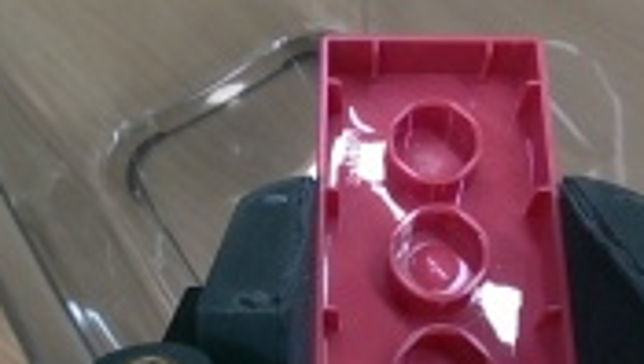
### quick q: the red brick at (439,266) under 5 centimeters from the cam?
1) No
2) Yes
1) No

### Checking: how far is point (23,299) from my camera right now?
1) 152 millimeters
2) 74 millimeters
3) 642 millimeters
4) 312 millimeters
1) 152 millimeters

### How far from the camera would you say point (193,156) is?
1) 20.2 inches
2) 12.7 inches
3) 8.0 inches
2) 12.7 inches

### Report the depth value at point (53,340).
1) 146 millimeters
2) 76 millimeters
1) 146 millimeters

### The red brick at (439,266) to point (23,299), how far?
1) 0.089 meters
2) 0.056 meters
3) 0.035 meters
1) 0.089 meters

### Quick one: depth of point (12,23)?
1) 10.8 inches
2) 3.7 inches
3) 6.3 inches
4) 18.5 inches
1) 10.8 inches

